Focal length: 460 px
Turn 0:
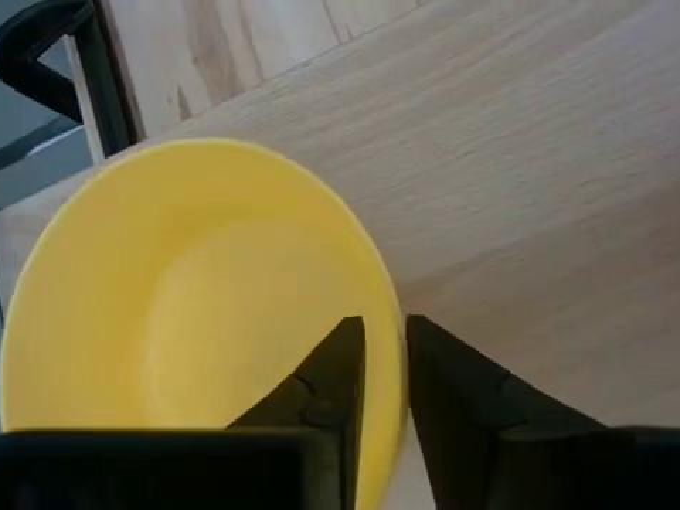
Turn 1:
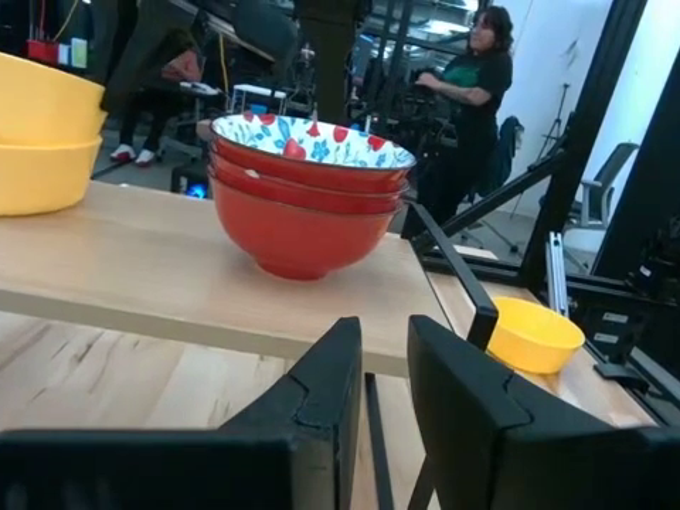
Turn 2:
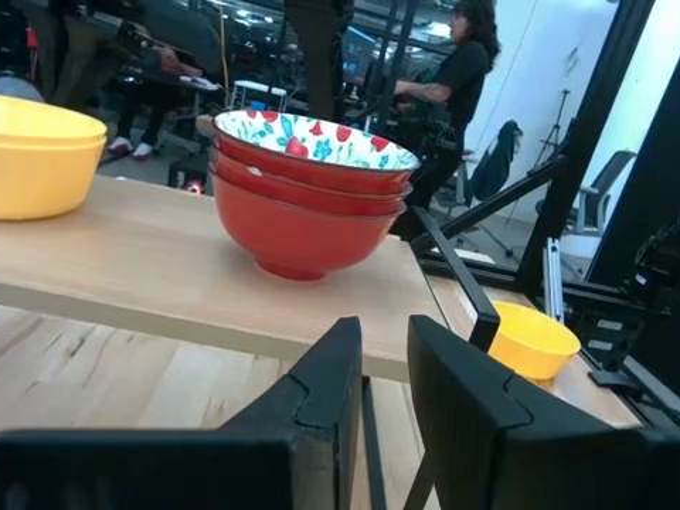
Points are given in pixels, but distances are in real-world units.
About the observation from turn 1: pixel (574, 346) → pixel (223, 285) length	16.8 inches
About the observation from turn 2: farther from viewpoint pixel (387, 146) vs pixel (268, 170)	Pixel (387, 146)
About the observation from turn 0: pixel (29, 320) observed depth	5.2 inches
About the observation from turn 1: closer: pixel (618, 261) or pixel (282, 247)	Pixel (282, 247)
